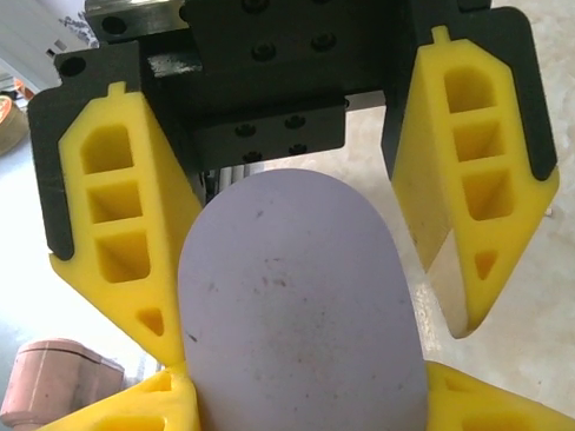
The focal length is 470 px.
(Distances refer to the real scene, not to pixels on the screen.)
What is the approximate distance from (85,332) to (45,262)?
130 mm

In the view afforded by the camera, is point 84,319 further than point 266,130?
Yes

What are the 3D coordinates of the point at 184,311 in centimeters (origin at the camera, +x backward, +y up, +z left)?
(-8.0, -1.6, 1.8)

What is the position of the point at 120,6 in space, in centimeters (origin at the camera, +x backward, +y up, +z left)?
(-11.5, 5.2, 4.1)

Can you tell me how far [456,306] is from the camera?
10.0cm

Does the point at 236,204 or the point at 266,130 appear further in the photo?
the point at 266,130

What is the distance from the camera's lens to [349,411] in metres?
0.072

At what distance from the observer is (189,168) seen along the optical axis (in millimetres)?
129

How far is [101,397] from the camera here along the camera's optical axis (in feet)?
1.258

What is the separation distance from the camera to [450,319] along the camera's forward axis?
10.5 centimetres

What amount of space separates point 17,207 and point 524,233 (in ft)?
2.217

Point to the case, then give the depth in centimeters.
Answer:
(297,331), 7.5 centimeters

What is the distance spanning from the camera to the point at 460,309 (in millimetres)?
97

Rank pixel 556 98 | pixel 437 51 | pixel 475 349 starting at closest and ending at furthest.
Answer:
pixel 437 51 → pixel 475 349 → pixel 556 98

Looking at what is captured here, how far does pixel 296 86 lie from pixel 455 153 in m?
0.056

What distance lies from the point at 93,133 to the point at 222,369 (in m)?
0.058

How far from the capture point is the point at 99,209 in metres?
0.100

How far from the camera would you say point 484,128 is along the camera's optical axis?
0.324ft
